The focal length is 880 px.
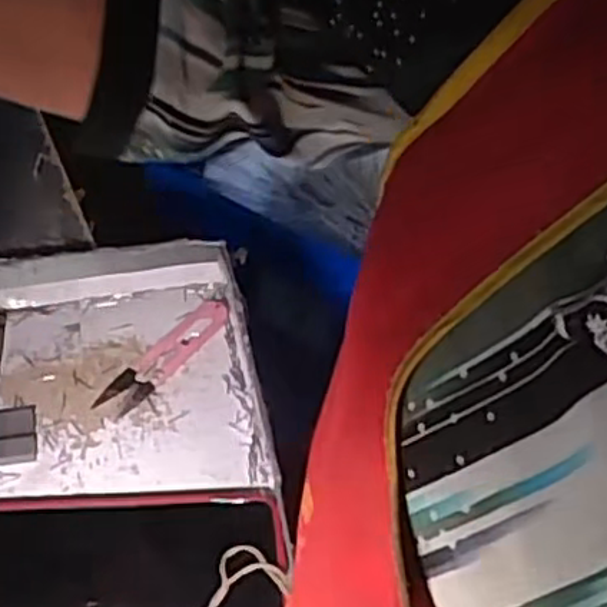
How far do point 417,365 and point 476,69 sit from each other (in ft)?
0.293

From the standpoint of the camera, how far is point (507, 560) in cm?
23.2

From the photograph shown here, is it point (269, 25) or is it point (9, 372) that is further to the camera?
point (9, 372)

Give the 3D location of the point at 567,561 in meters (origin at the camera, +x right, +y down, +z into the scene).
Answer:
(0.062, 0.061, 0.222)

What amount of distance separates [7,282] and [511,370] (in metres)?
0.383

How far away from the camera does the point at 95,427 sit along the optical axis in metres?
0.490

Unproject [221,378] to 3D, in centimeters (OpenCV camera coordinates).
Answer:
(-5.0, 4.4, 52.3)

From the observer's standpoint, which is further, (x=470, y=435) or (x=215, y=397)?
(x=215, y=397)

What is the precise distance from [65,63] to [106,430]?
0.239 m

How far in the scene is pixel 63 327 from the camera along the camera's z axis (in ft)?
1.753

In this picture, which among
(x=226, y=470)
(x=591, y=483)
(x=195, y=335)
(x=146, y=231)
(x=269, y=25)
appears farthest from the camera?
(x=146, y=231)

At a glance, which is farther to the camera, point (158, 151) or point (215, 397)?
point (215, 397)

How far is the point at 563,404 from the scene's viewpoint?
0.223 meters

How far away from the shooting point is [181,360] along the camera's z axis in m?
0.526

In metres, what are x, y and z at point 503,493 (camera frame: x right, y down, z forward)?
(0.050, 0.048, 0.234)

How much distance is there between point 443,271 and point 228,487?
25.8 centimetres

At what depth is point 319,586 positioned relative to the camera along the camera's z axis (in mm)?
311

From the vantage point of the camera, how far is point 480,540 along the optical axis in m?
0.238

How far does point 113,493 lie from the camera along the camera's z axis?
46.7cm

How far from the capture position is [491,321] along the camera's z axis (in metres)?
0.236

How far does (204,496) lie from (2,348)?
0.159m

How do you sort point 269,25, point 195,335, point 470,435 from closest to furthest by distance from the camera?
point 470,435
point 269,25
point 195,335

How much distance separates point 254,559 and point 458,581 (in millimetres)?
205
